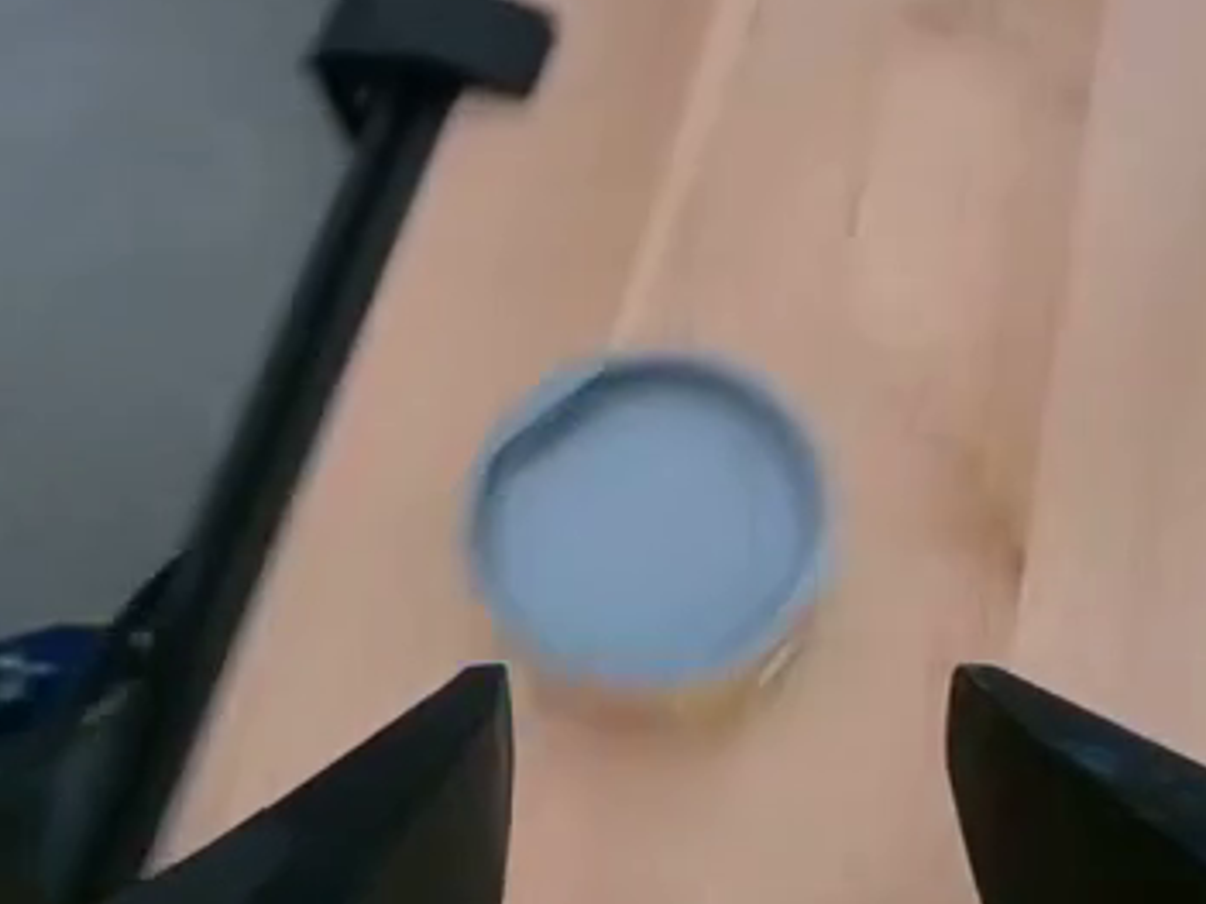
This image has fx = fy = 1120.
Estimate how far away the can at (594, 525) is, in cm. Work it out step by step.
True size ~ 6.9 cm
Opposite edges: (470, 514), (826, 546)
Size in pixels = sqrt((826 - 470)**2 + (546 - 514)**2) = 357 px
Distance from the camera = focal length * true size / size in pixels = 1120 * 6.9 / 357 = 21.6 cm
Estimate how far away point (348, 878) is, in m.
0.06
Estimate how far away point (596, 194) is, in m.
0.26
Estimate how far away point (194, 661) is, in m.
0.22
